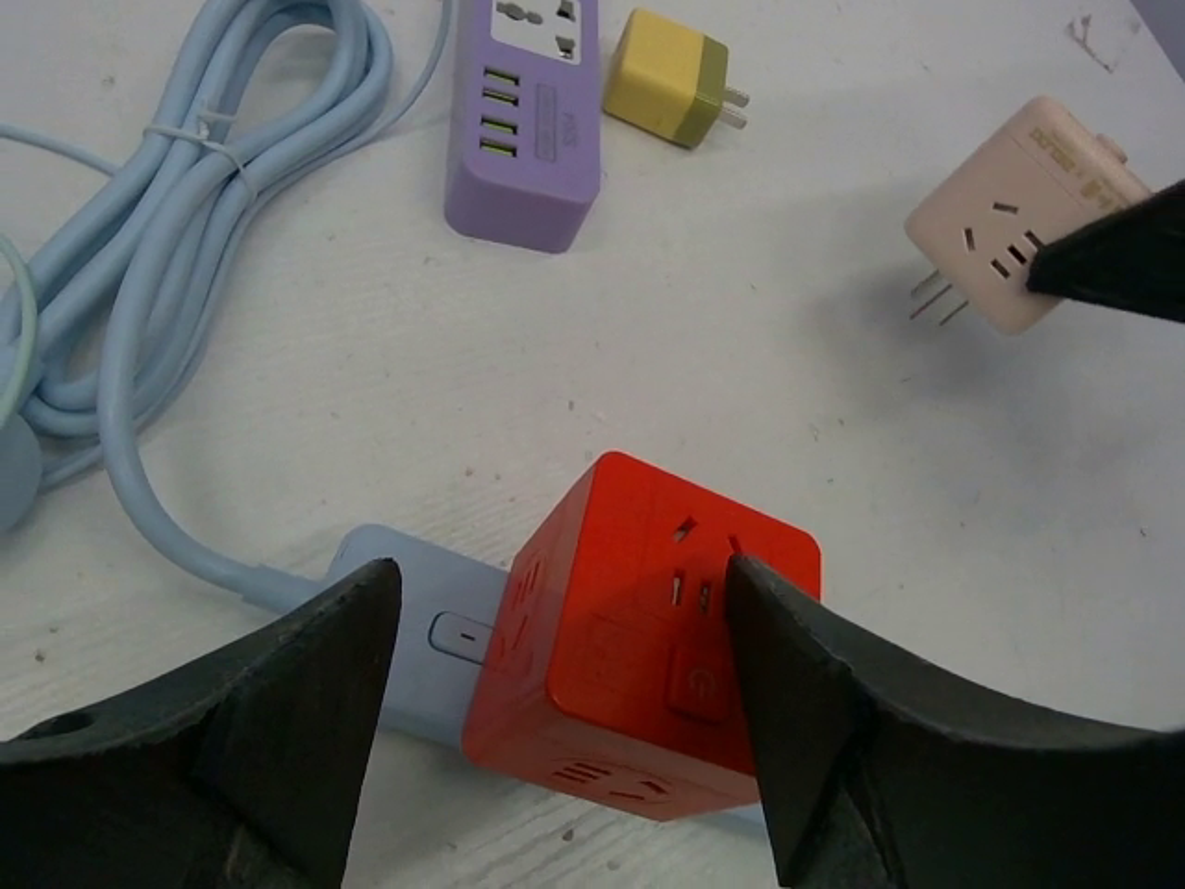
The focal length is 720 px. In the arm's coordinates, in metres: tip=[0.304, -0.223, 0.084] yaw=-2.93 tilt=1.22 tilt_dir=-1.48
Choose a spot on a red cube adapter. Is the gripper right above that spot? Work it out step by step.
Red cube adapter: pixel (639, 649)
Spot straight below the gripper: (564, 569)
Offset right in the picture: about 0.012 m
Offset up in the picture: about -0.017 m
Picture right, in the arm's axes = (cos(yaw), sin(yaw)) = (cos(-2.93), sin(-2.93)) = (-0.978, -0.210)
Picture up, in the arm's axes = (-sin(yaw), cos(yaw)) = (0.210, -0.978)
Move = offset right * picture right + offset up * picture up = 0.012 * (-0.978, -0.210) + (-0.017) * (0.210, -0.978) = (-0.015, 0.014) m
New position = tip + move = (0.304, -0.223) + (-0.015, 0.014) = (0.289, -0.209) m
Distance to move = sqrt((-0.015)^2 + 0.014^2) = 0.021 m
Lined up (within 0.02 m)? 0.021 >= 0.02, so no
